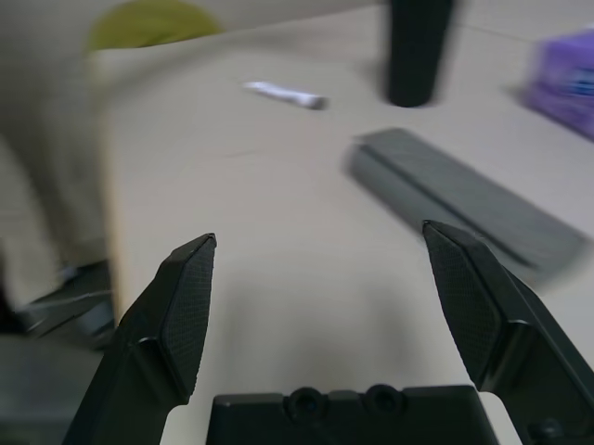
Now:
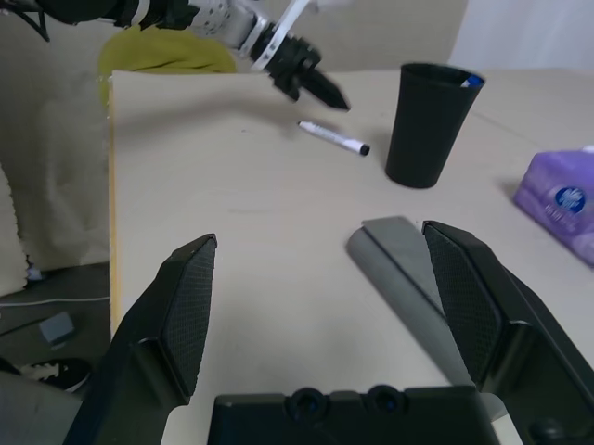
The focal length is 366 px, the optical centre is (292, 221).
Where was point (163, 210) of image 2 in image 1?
[159, 165]
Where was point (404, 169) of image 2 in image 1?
[403, 91]
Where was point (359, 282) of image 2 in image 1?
[363, 199]
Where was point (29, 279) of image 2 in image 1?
[66, 277]
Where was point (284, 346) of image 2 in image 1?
[290, 265]
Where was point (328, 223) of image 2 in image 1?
[326, 152]
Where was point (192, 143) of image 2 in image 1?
[182, 102]
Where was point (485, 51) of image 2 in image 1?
out of view
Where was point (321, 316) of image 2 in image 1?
[326, 234]
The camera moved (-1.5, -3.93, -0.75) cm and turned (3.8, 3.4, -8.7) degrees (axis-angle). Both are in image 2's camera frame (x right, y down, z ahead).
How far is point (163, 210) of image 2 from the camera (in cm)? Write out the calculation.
Same point in image 1: (159, 165)
Lens distortion: small
Corrected for the turn = (159, 165) rotated by (-3.8, -3.4, 8.7) degrees = (144, 167)
Parallax in y = 167 - 210 = -43 px
Pixels from centre = 167 - 221 = -54 px
Depth = (focal length * move down - pixels from centre * move ahead) / parallax = (366 * (-3.93) - (-54) * (-0.75)) / (-43) = (-1438.38 - 40.5) / (-43) = -1478.88 / (-43) = 34.4 cm
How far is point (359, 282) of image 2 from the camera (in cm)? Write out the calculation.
Same point in image 1: (363, 199)
Lens distortion: small
Corrected for the turn = (363, 199) rotated by (-3.8, -3.4, 8.7) degrees = (341, 233)
Parallax in y = 233 - 282 = -49 px
Pixels from centre = 233 - 221 = 12 px
Depth = (focal length * move down - pixels from centre * move ahead) / parallax = (366 * (-3.93) - 12 * (-0.75)) / (-49) = (-1438.38 - (-9)) / (-49) = -1429.38 / (-49) = 29.2 cm
